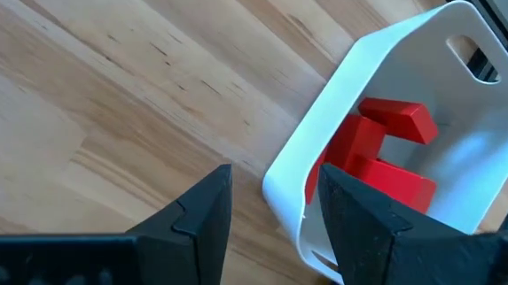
Let me know the depth of the red block at pixel <403, 116>. Answer in inches. No need to be exact. -> approx. 8 inches
What's the straight distance from the red block at pixel <403, 116> over to the white bin at pixel <402, 65>? Answer in inches. No need to be exact. -> approx. 3 inches
